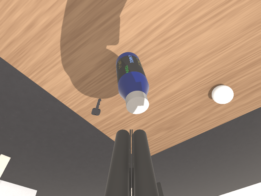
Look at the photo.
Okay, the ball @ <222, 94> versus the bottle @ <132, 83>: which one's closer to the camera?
The bottle is closer to the camera.
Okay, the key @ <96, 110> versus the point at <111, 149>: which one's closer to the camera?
The key @ <96, 110> is closer to the camera.
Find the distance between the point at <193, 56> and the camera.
I'd estimate 29.9 centimetres.
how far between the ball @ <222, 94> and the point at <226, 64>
Looks like 6.3 centimetres.
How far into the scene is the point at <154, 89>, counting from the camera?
Somewhere near 33.8 centimetres.
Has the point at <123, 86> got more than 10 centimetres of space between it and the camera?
Yes
